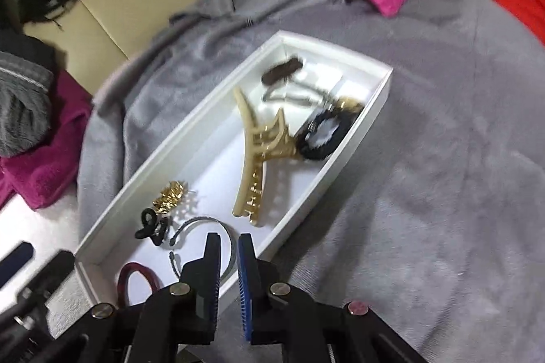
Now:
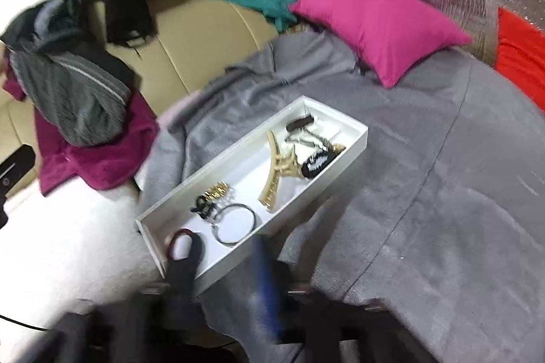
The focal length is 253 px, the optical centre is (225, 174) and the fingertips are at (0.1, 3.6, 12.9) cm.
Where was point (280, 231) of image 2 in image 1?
[279, 252]
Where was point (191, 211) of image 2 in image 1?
[136, 237]
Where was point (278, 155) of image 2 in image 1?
[256, 127]
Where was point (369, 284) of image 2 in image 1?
[419, 323]
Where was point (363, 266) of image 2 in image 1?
[412, 299]
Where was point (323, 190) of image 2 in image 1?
[336, 176]
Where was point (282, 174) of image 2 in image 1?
[267, 158]
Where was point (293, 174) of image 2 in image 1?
[285, 155]
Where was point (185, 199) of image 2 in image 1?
[128, 215]
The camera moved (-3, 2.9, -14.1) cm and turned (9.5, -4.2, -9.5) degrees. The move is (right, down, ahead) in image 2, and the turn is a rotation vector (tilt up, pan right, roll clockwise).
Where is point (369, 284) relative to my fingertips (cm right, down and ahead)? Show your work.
Same point in image 1: (419, 323)
Lens distortion: too large to triangulate
Depth by eye ≈ 22.9 cm
Right of the camera ≈ 16.0 cm
Down from the camera ≈ 12.3 cm
Offset = (right, down, depth) − fingertips = (16.0, 12.3, 22.9) − (0.1, 3.6, 12.9) = (15.9, 8.7, 10.0) cm
Between the fingers? no
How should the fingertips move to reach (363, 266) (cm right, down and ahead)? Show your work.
Same point in image 1: (412, 299)
Lens distortion: too large to triangulate
Depth by eye ≈ 24.5 cm
Right of the camera ≈ 15.9 cm
Down from the camera ≈ 10.6 cm
Offset = (right, down, depth) − fingertips = (15.9, 10.6, 24.5) − (0.1, 3.6, 12.9) = (15.8, 7.0, 11.6) cm
Between the fingers? no
